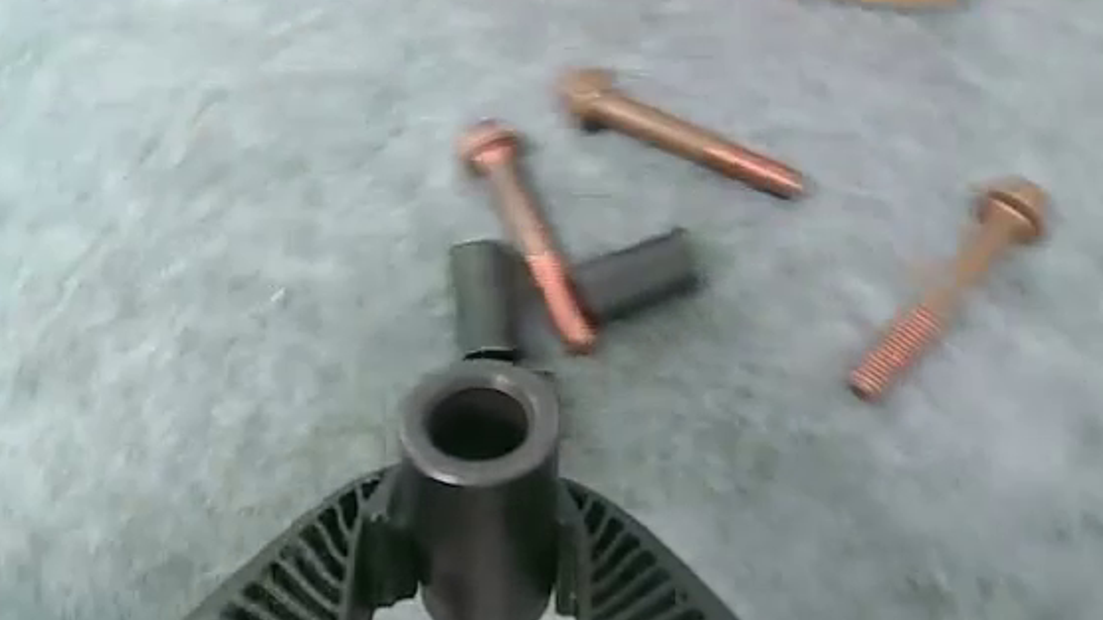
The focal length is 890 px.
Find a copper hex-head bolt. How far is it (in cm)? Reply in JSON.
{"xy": [1012, 203], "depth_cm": 24.4}
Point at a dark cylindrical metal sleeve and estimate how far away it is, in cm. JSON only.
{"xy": [480, 430], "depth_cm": 10.9}
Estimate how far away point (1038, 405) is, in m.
0.24
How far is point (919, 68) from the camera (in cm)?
27.9
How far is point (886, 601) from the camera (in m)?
0.22
